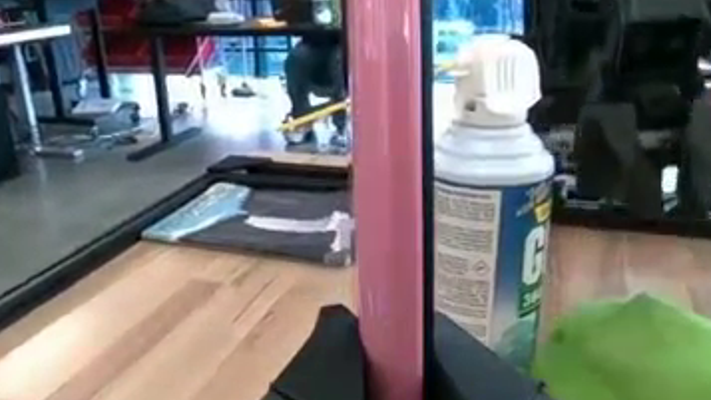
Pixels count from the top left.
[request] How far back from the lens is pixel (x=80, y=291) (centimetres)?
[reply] Pixel (x=80, y=291) sits 54.6 centimetres from the camera.
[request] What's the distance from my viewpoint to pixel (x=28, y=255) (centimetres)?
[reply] The estimated depth of pixel (x=28, y=255) from the camera is 275.5 centimetres.
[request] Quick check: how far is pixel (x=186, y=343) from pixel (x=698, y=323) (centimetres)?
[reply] Between pixel (x=186, y=343) and pixel (x=698, y=323), the distance is 33.2 centimetres.
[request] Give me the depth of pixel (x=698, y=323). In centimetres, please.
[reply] Pixel (x=698, y=323) is at a depth of 34.4 centimetres.
